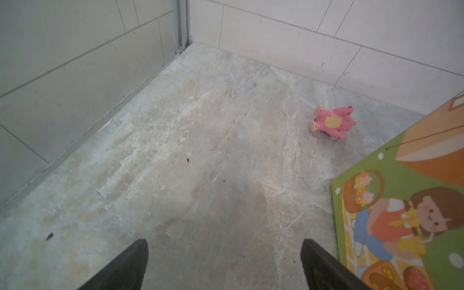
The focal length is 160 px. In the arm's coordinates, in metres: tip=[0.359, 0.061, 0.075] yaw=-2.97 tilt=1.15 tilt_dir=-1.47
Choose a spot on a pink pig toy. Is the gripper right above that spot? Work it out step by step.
Pink pig toy: pixel (334, 122)
Where the gripper would land: (215, 259)
Gap right in the image ≈ 0.170 m
Gap up in the image ≈ 0.163 m
Image right, in the arm's axes = (cos(yaw), sin(yaw)) = (cos(-2.97), sin(-2.97)) = (-0.985, -0.171)
Image up, in the arm's axes = (-sin(yaw), cos(yaw)) = (0.171, -0.985)
Move = gap right × image right + gap up × image up = 0.170 × (-0.985, -0.171) + 0.163 × (0.171, -0.985) = (-0.140, -0.190) m
Goal = tip + move = (0.359, 0.061) + (-0.140, -0.190) = (0.219, -0.129) m
Distance to move = √((-0.140)² + (-0.190)²) = 0.236 m
Lined up (within 0.02 m)? 0.236 ≥ 0.02, so no
